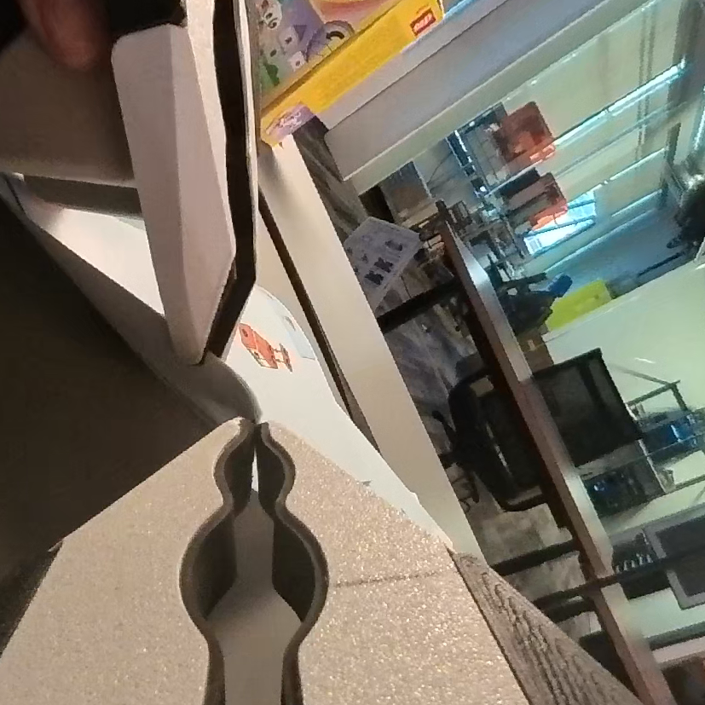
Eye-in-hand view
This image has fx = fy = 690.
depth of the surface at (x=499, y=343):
2.290 m
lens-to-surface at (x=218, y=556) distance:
0.098 m
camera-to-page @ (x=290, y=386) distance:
0.288 m
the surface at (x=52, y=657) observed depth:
0.070 m
